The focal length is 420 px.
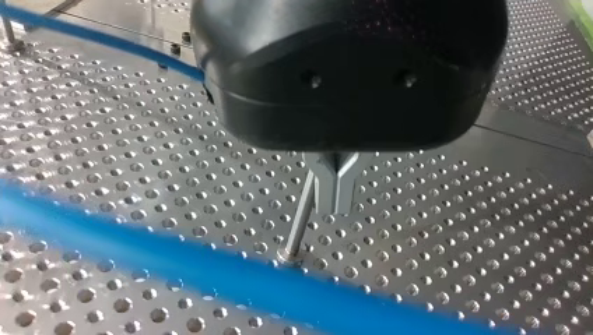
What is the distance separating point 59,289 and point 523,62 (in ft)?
1.937

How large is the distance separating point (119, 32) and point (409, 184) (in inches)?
12.55

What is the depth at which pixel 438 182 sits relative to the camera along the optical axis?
355 mm

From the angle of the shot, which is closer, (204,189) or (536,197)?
(204,189)

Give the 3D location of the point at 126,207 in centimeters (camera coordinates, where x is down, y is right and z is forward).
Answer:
(1.7, -11.2, 27.4)

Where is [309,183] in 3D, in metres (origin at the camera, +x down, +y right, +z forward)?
(0.002, 0.004, 0.223)

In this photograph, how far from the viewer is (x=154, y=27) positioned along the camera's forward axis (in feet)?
1.465

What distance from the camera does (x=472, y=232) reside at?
319mm

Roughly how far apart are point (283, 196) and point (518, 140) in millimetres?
266

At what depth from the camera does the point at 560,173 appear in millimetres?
400

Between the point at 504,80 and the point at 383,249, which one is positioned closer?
the point at 383,249

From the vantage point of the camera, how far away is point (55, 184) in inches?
10.87

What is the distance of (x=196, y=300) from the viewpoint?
0.236 meters

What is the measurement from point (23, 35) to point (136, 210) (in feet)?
0.794

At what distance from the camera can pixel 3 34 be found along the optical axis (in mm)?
368

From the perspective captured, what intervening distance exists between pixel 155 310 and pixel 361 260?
0.424ft

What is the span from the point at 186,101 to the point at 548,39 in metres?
0.575

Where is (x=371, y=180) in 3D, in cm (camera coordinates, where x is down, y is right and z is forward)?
(0.0, 5.6, 34.0)

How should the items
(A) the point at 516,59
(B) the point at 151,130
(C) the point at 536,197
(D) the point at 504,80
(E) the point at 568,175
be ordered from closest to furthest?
(B) the point at 151,130, (C) the point at 536,197, (E) the point at 568,175, (D) the point at 504,80, (A) the point at 516,59

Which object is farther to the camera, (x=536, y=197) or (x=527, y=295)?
(x=536, y=197)

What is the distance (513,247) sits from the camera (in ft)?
1.043

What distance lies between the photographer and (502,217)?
1.112 feet

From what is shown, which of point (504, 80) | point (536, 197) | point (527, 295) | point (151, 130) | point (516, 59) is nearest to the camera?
point (527, 295)
